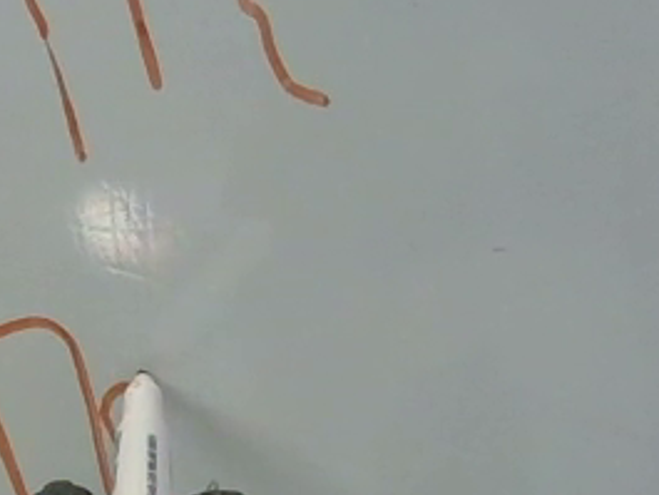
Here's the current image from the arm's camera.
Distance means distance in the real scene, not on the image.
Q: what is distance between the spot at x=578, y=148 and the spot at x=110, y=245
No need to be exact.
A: approx. 92 mm
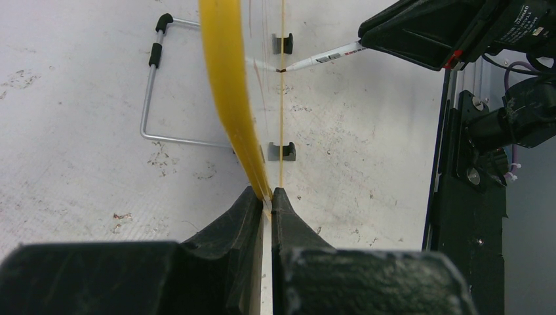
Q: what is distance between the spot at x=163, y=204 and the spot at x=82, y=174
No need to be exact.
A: approx. 76 mm
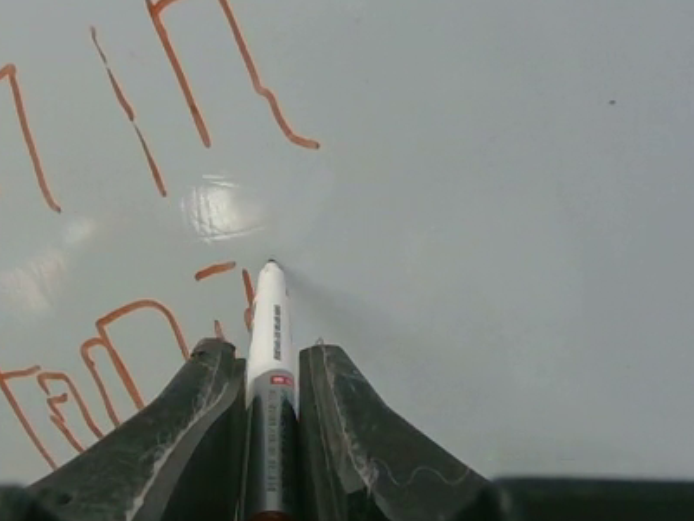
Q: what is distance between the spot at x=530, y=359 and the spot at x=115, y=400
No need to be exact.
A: approx. 142 mm
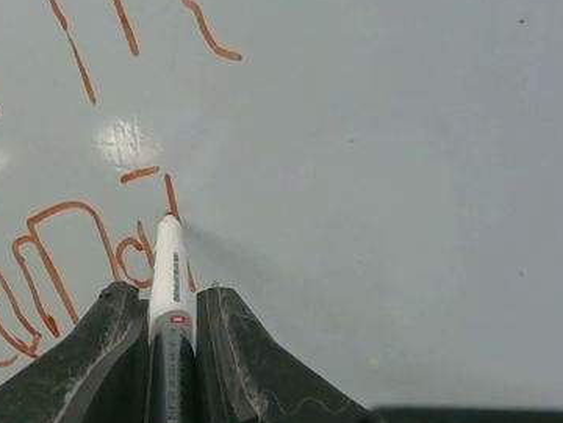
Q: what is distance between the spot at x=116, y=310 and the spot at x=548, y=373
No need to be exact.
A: approx. 201 mm
